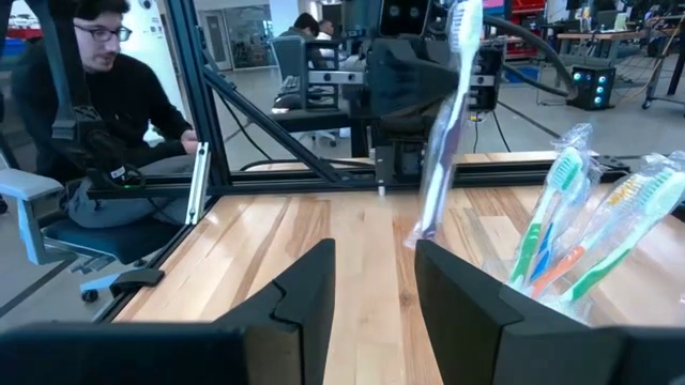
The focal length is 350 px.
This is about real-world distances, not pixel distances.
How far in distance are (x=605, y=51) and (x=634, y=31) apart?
0.34 m

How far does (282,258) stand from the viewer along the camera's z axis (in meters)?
0.47

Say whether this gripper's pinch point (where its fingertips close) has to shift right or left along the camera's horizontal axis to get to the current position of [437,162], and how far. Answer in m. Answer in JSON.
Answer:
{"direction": "right", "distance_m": 0.057}

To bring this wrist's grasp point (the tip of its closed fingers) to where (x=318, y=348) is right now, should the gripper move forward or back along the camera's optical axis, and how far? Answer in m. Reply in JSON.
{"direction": "back", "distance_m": 0.034}

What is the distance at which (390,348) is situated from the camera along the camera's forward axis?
0.33m

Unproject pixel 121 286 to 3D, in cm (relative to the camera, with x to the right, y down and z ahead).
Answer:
(-27.9, 11.7, 43.5)

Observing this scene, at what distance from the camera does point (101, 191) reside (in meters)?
0.69

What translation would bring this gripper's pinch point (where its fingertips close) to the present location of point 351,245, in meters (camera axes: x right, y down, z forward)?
(0.003, 0.054, 0.381)

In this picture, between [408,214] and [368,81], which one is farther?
[408,214]

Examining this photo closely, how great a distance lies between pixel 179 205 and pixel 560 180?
74.1 cm

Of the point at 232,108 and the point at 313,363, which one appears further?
the point at 232,108

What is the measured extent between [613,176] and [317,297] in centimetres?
72.0

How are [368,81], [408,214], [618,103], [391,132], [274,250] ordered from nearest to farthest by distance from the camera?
1. [368,81]
2. [274,250]
3. [408,214]
4. [391,132]
5. [618,103]

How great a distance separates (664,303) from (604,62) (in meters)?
5.35

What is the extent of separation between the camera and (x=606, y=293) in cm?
37.1

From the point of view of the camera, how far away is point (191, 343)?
35 millimetres

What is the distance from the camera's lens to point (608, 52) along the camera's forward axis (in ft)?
15.30

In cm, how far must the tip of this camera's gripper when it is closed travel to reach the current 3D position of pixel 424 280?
2.0

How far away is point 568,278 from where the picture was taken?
0.875ft

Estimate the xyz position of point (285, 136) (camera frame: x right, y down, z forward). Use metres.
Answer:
(-0.101, -0.102, 0.618)

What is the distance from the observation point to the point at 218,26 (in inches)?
182.06

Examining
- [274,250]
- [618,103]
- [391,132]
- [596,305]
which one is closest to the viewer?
[596,305]

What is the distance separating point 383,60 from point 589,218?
198 mm

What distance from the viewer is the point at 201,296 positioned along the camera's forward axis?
0.41 m

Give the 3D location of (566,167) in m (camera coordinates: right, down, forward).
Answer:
(0.156, -0.018, 0.240)

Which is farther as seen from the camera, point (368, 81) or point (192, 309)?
point (192, 309)

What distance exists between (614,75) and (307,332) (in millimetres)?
5404
